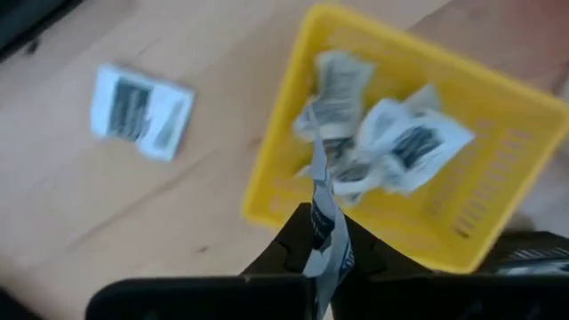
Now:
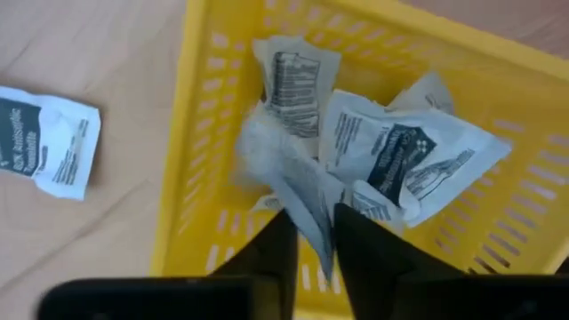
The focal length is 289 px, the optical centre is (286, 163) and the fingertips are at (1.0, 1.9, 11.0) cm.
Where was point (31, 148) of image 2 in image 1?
[138, 120]
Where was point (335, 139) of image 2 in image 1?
[372, 129]
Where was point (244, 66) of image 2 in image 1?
[305, 70]
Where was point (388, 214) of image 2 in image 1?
[398, 181]
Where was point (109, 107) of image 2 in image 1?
[199, 91]
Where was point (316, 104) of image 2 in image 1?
[351, 99]
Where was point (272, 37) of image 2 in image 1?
[328, 52]
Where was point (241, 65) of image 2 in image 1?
[304, 69]
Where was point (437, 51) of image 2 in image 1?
[438, 67]
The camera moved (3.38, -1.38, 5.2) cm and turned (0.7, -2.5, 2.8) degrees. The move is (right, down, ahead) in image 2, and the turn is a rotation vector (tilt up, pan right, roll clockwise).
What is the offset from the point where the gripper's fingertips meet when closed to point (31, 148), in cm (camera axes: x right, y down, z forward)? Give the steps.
Match in image 1: (138, 120)
Lens distortion: small
With the camera's turn undone = (138, 120) rotated by (-0.7, 2.5, -2.8) degrees = (152, 131)
Parallax in x = 152 - 31 = 121 px
Pixels from centre = 152 - 286 = -134 px
Depth = (focal length * move right - pixels from centre * move ahead) / parallax = (289 * 3.38 - (-134) * 5.2) / 121 = (976.82 - (-696.8)) / 121 = 1673.62 / 121 = 13.8 cm
Right of the camera: about -12.4 cm
Down from the camera: about -0.7 cm
Offset = (right, down, depth) - fingertips = (-12.4, -0.7, 13.8) - (1.0, 1.9, 11.0) = (-13.4, -2.6, 2.8) cm
Between the fingers? no
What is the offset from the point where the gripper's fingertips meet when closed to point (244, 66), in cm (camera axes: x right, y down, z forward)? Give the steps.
Match in image 1: (305, 70)
Lens distortion: small
With the camera's turn undone = (305, 70) rotated by (-0.7, 2.5, -2.8) degrees = (313, 72)
Parallax in x = 313 - 244 = 69 px
Pixels from centre = 313 - 286 = 27 px
Depth = (focal length * move right - pixels from centre * move ahead) / parallax = (289 * 3.38 - 27 * 5.2) / 69 = (976.82 - 140.4) / 69 = 836.42 / 69 = 12.1 cm
Right of the camera = (x - centre x) * depth / focal length = (244 - 286) * 12.1 / 289 = -1.8 cm
Down from the camera = (y - centre y) * depth / focal length = (66 - 163) * 12.1 / 289 = -4.1 cm
Offset = (right, down, depth) - fingertips = (-1.8, -4.1, 12.1) - (1.0, 1.9, 11.0) = (-2.8, -6.0, 1.1) cm
Between the fingers? no
